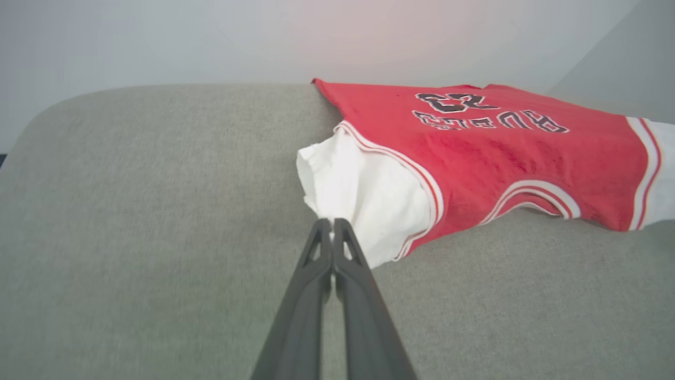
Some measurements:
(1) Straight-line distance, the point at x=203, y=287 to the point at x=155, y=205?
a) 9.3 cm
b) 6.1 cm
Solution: a)
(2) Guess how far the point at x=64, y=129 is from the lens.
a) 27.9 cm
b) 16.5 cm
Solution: a)
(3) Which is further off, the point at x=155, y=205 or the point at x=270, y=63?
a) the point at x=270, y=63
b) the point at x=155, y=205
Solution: a)
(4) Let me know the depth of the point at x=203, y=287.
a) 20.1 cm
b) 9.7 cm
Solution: a)
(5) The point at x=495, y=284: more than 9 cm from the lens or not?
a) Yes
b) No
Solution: a)
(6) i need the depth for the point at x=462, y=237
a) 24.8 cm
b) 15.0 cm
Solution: a)
